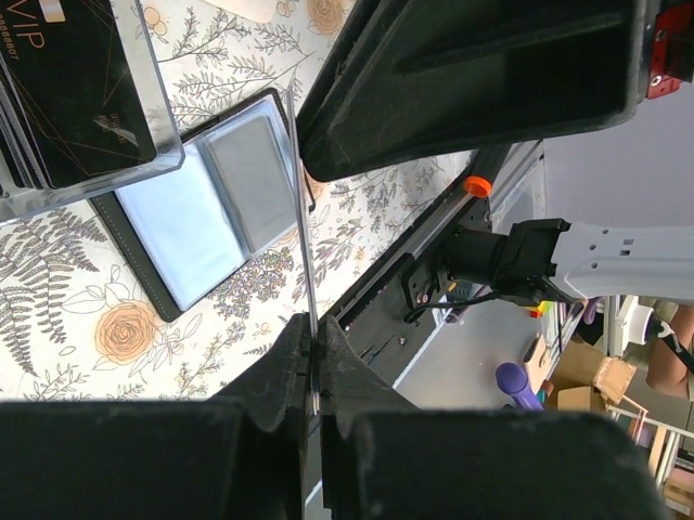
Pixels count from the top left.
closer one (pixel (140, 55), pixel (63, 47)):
Pixel (63, 47)
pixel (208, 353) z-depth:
34.1 centimetres
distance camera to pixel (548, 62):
11.7 centimetres
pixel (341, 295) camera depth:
44.8 centimetres
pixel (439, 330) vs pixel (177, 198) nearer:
Pixel (177, 198)
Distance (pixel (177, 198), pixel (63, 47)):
10.9 centimetres
